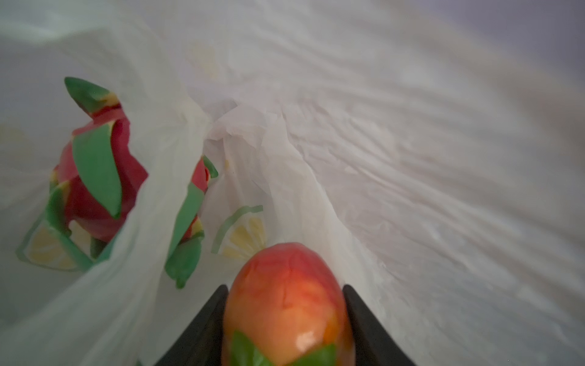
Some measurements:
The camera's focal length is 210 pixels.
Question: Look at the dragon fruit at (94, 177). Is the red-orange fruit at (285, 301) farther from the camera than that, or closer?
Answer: closer

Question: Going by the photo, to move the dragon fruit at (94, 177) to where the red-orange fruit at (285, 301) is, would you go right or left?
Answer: right

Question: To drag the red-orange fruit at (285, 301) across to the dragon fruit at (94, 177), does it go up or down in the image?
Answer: up

